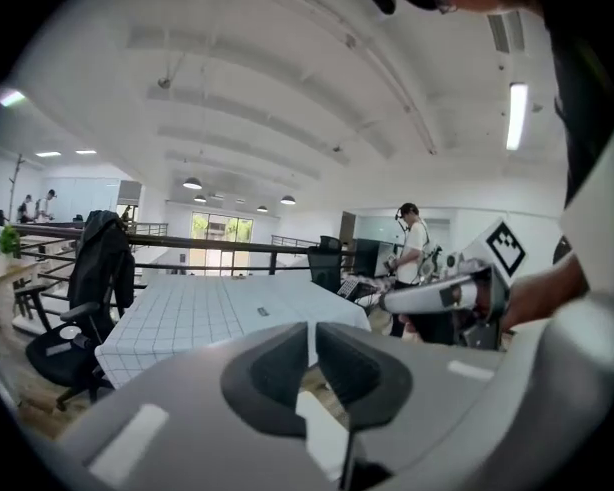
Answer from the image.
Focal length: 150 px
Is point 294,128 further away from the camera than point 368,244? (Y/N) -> Y.
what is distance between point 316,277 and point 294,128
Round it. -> approx 3.4 m
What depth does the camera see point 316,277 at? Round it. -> Maybe 1.5 m.
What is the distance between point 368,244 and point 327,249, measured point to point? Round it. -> My estimate is 0.6 m.
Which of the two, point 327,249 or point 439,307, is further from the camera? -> Point 327,249 lies farther out.
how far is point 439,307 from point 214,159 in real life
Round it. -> That's roughly 5.7 m.
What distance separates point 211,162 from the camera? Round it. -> Point 211,162 sits about 4.0 m away.
